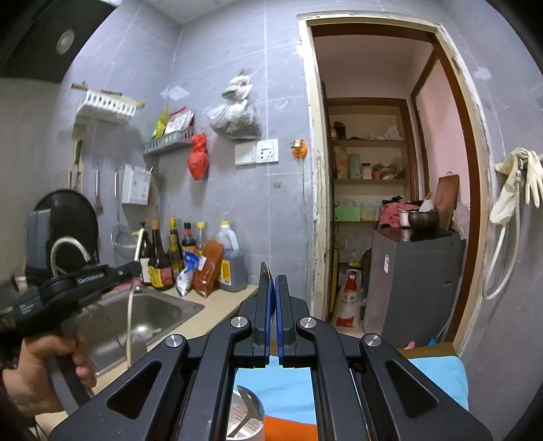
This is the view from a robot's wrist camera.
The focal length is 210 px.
How far is the spot at pixel x=327, y=76 from me, looking through this camera?
1657 mm
Please report the distance between the lens and the spot at pixel x=203, y=331.
465 mm
What's the z-distance of the spot at pixel x=129, y=201 from the camera?
702 mm
Are the camera and the spot at pixel x=237, y=359 separated by more than 27 mm? Yes or no?
yes
